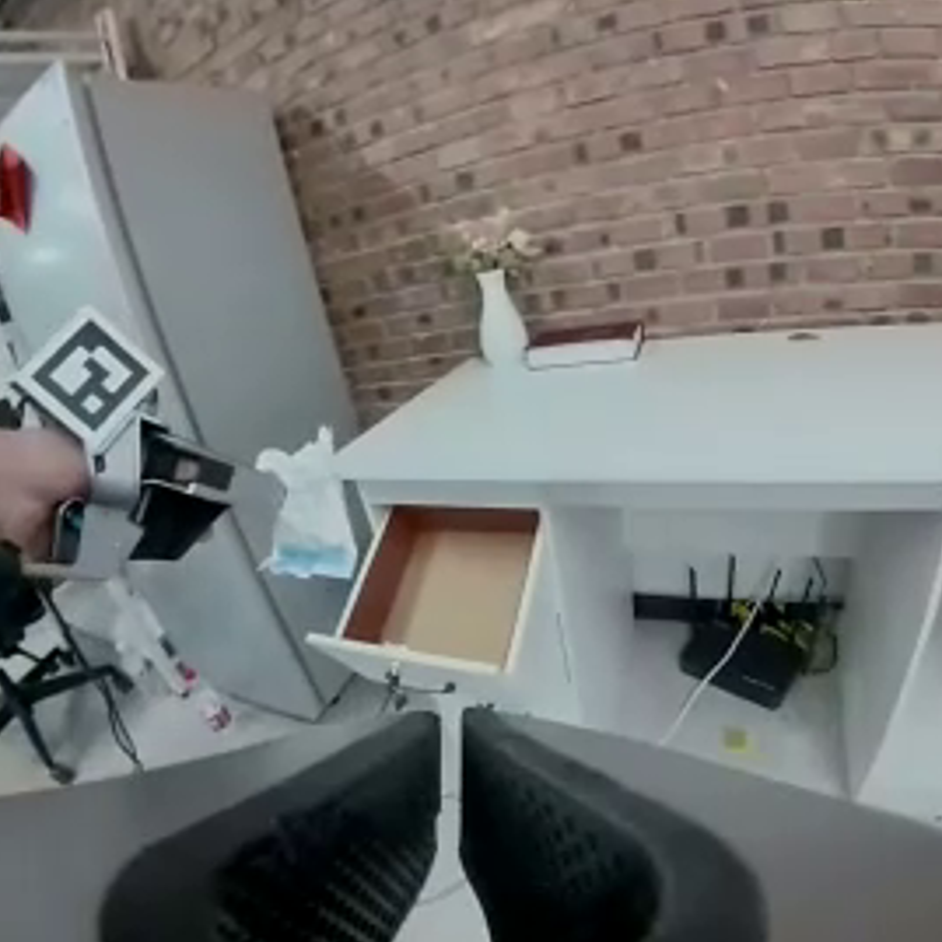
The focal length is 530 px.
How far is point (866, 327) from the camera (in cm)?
88.3
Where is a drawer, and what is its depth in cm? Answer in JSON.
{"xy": [449, 583], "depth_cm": 92.0}
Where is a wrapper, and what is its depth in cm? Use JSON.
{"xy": [306, 502], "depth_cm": 40.3}
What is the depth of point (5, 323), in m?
1.105
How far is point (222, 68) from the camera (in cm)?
128.9
